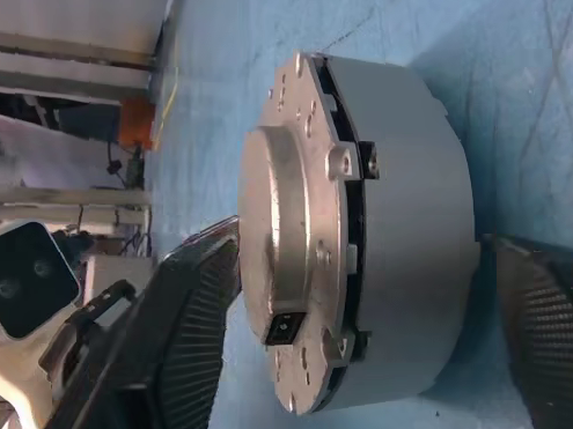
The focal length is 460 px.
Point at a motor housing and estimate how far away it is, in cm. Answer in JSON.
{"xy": [405, 254], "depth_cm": 9.0}
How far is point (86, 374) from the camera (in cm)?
6.2
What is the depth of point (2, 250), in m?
0.184
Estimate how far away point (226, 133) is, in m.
0.361
